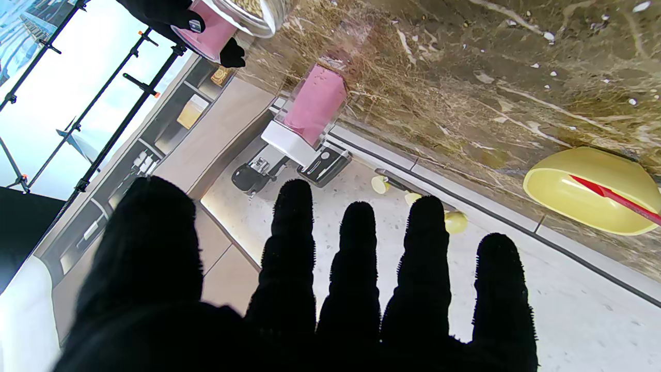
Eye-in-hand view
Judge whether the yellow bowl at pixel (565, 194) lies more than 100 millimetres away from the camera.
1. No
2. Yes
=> 2
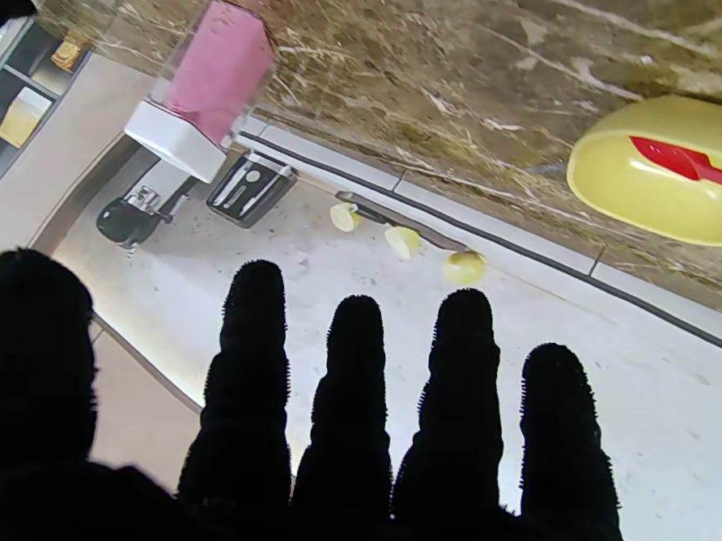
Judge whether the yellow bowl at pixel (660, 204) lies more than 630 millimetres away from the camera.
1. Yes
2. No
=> 2
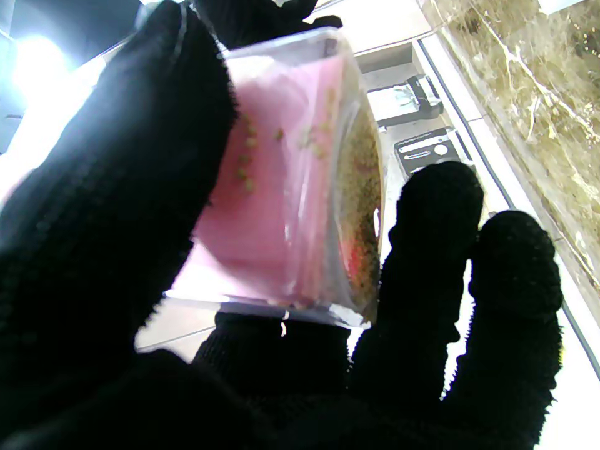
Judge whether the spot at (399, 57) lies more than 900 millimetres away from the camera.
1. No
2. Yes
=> 1
